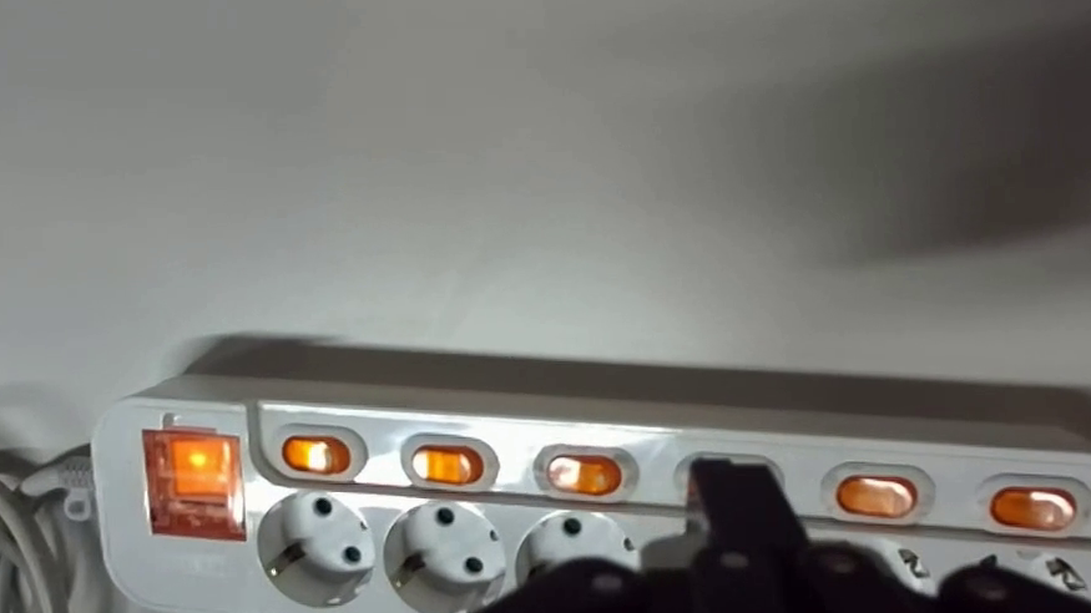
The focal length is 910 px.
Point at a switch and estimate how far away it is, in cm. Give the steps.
Position in the image: (877, 495)
Edges: (836, 497), (917, 497)
Apparent size = 917 − 836 = 81 px
Real size ≈ 2.2 cm
Distance from the camera = focal length × real size ÷ apparent size = 910 × 2.2 ÷ 81 = 24.7 cm
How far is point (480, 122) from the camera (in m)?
0.283
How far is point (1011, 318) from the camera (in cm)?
27.6
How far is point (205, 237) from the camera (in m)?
0.305
